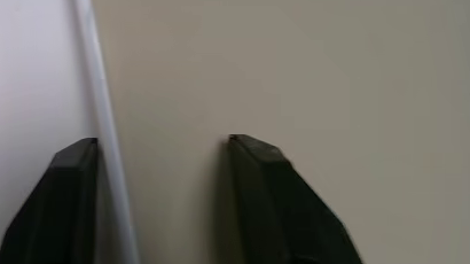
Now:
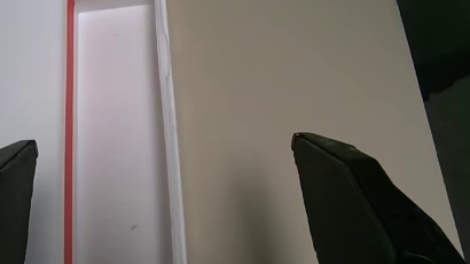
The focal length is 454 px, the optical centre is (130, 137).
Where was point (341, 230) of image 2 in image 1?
on the gripper
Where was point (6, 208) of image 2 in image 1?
on the gripper
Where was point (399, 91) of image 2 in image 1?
out of view
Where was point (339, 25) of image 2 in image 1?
out of view
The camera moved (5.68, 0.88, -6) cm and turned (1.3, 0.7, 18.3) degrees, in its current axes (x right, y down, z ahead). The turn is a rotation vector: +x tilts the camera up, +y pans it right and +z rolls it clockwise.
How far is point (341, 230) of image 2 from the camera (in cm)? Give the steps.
Same point in image 1: it moves with the camera, so can't triangulate
Estimated depth ≈ 9.9 cm
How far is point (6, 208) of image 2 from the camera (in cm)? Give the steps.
Same point in image 1: it moves with the camera, so can't triangulate
Estimated depth ≈ 10.0 cm
